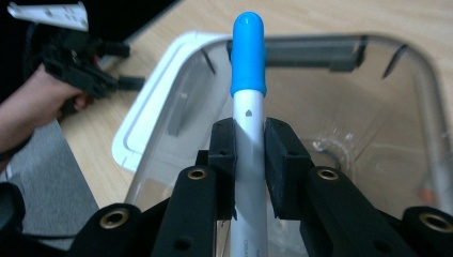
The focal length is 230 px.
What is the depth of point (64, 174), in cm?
118.0
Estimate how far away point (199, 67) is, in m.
0.191
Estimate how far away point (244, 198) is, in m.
0.095
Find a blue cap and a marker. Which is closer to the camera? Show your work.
Blue cap: pixel (249, 50), depth: about 12.7 cm
Marker: pixel (249, 227), depth: about 9.3 cm
Compare the depths: 9.3 < 12.7
Closer to the camera: marker
